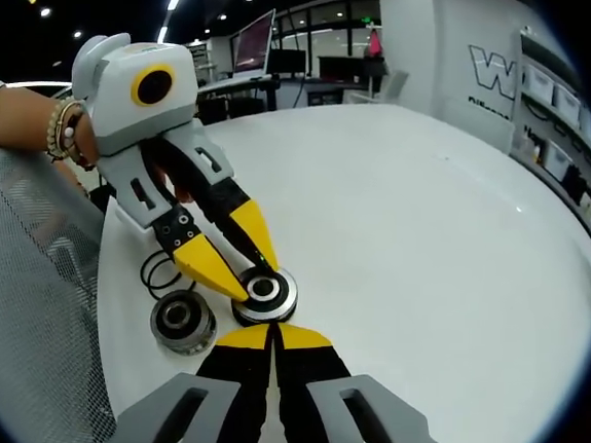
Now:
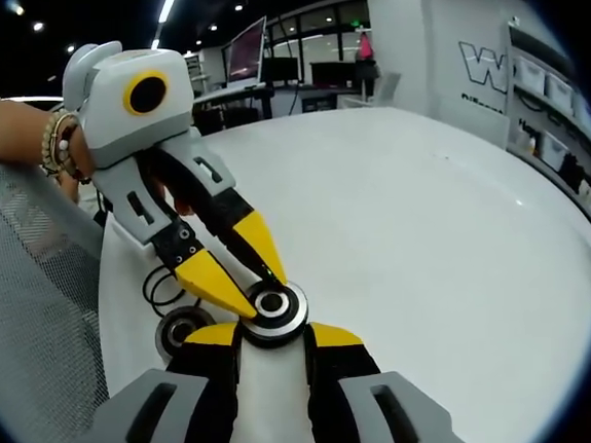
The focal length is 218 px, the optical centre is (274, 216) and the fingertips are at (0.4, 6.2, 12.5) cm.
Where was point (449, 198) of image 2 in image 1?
[446, 200]
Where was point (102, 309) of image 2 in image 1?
[100, 292]
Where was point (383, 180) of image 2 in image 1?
[381, 177]
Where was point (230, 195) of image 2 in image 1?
[228, 185]
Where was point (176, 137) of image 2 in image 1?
[179, 127]
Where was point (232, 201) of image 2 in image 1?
[230, 190]
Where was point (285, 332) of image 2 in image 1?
[274, 316]
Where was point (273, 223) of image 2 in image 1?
[268, 213]
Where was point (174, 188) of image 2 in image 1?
[174, 176]
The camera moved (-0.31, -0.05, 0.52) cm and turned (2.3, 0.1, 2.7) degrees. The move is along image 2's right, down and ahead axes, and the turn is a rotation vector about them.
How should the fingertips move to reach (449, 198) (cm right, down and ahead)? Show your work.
In image 1: (446, 200)
Lens distortion: too large to triangulate
Estimated depth ≈ 22.3 cm
Right of the camera ≈ 23.6 cm
Down from the camera ≈ -2.4 cm
Offset = (right, down, depth) - fingertips = (23.6, -2.4, 22.3) - (0.4, 6.2, 12.5) = (23.2, -8.6, 9.8) cm
Would closing now pinch that exact spot? no
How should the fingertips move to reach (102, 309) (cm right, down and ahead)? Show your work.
In image 1: (100, 292)
Lens distortion: too large to triangulate
Estimated depth ≈ 13.2 cm
Right of the camera ≈ -14.9 cm
Down from the camera ≈ 8.0 cm
Offset = (right, down, depth) - fingertips = (-14.9, 8.0, 13.2) - (0.4, 6.2, 12.5) = (-15.3, 1.8, 0.7) cm
Would closing now pinch that exact spot? no
